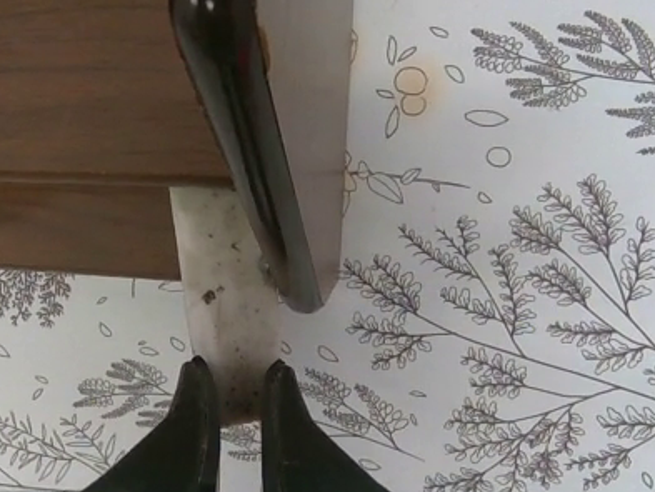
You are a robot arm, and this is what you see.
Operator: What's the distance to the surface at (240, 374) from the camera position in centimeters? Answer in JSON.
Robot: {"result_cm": 13.8}
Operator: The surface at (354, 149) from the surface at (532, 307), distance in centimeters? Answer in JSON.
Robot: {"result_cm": 6.8}
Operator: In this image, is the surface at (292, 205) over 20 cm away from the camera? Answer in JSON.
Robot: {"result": false}
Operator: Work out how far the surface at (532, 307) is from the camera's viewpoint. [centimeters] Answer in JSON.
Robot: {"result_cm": 19.3}
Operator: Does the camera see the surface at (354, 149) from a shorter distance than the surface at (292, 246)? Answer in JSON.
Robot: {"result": false}
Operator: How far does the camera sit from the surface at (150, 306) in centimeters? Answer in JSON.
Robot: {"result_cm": 20.3}
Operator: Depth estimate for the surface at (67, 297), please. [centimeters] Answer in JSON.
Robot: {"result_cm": 20.6}
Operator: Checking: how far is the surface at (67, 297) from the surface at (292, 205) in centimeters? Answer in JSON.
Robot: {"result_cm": 13.1}
